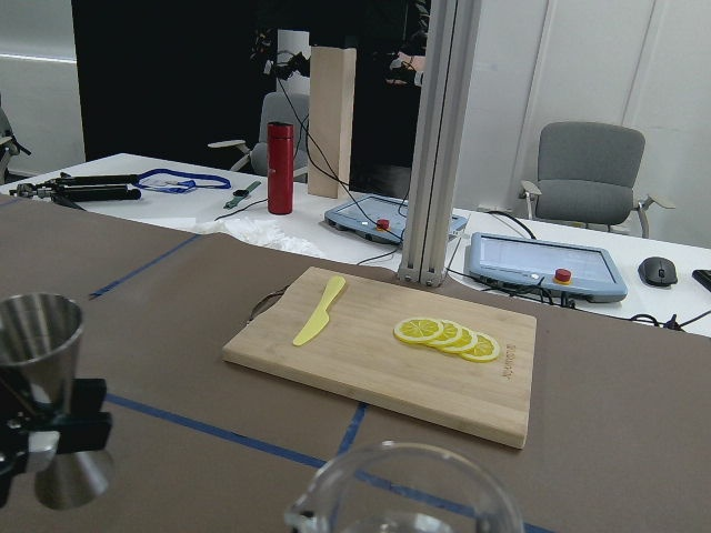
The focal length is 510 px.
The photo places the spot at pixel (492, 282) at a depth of 101.4 centimeters.
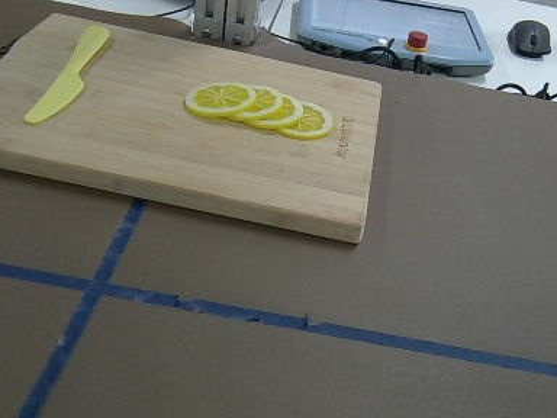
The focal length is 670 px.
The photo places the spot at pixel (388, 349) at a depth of 40.4 centimeters.
